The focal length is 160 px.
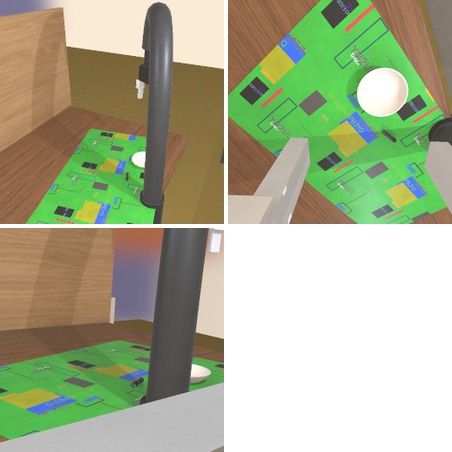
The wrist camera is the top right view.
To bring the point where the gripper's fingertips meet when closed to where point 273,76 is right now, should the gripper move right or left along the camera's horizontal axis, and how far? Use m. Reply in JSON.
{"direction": "left", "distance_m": 0.166}

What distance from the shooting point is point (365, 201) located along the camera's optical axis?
0.51 meters

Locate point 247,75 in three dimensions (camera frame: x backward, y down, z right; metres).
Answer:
(-0.381, -0.081, -0.205)

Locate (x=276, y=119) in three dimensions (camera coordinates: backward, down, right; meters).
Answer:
(-0.419, 0.018, -0.155)

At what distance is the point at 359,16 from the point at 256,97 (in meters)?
0.29

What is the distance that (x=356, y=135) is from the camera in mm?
420

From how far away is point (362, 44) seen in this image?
1.088 feet

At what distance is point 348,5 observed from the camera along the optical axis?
0.31m

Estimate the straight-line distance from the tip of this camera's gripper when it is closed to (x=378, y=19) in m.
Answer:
0.29

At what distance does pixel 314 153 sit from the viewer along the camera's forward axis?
0.45 metres

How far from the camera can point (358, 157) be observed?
1.467ft

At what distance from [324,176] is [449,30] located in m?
0.99

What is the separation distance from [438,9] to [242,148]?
3.754ft

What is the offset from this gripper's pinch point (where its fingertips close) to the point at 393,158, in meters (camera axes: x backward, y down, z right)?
(-0.334, 0.101, 0.126)

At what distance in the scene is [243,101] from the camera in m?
0.41

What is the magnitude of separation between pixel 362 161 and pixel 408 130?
0.15 m

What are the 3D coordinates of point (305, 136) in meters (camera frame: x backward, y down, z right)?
(-0.433, 0.064, -0.088)

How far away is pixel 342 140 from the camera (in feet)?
1.41

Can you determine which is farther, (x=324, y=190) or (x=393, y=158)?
(x=324, y=190)

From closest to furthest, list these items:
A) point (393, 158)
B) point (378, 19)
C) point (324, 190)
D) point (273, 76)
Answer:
point (378, 19)
point (273, 76)
point (393, 158)
point (324, 190)

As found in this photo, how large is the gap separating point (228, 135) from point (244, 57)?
0.22 metres

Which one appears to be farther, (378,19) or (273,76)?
(273,76)

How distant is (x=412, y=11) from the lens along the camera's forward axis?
30.2 centimetres

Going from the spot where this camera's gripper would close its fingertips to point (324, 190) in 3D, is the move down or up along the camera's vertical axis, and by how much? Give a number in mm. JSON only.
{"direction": "down", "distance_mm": 215}

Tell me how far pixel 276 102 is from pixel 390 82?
0.877ft

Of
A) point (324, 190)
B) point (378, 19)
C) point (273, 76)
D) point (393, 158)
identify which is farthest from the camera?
point (324, 190)
